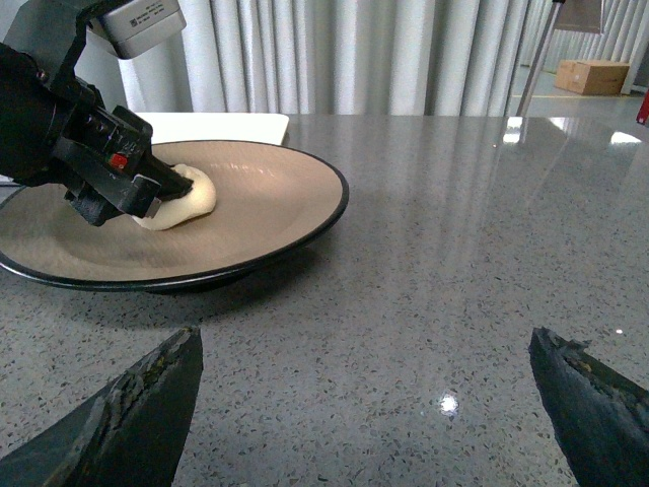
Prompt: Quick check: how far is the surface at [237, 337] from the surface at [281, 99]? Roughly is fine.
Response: ~55 cm

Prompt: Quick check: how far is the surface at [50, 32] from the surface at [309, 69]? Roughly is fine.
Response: ~51 cm

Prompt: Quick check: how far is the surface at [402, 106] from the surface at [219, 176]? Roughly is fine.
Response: ~45 cm

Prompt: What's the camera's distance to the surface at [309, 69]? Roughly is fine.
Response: Around 65 cm.

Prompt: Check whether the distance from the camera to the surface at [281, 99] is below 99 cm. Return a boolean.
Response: true

